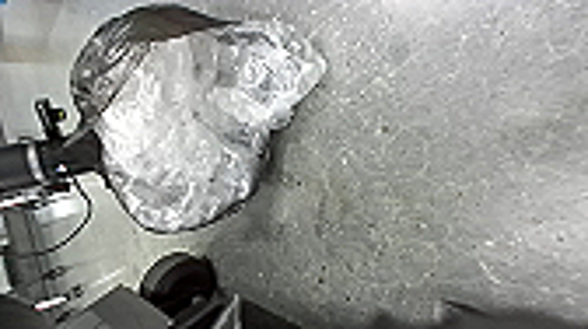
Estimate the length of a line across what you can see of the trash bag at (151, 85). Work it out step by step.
Physical size ≈ 22.6 cm
Opposite edges: (85, 45), (261, 153)
Size in pixels = √((261 − 85)² + (153 − 45)²) = 206 px
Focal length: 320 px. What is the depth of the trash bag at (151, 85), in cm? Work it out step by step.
Distance = focal length × physical size ÷ size in pixels = 320 × 22.6 ÷ 206 = 35.1 cm
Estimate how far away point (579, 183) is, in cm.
24.2
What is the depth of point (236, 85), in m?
0.357
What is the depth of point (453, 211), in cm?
30.7
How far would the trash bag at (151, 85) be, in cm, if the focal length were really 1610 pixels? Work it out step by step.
Distance = focal length × physical size ÷ size in pixels = 1610 × 22.6 ÷ 206 = 176.6 cm
